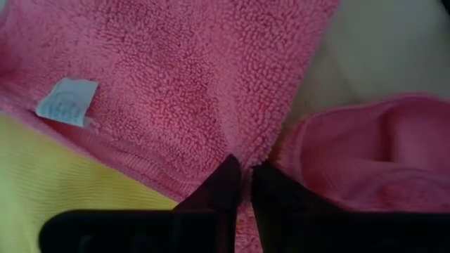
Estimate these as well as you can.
- To place the white label at the yellow towel at pixel (53,182), would a person move it down or up in the picture? Format: JSON
- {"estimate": "down"}
- If the robot picked up the pink towel at pixel (364,154), which horizontal direction would it need to carry it to reach the white label? Format: JSON
- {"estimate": "left"}
- Is the yellow towel at pixel (53,182) positioned left of the gripper? Format: JSON
- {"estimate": true}
- Judging by the image, which way, down or up, should the white label go to reach the pink towel at pixel (364,154)? Format: JSON
- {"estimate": "down"}
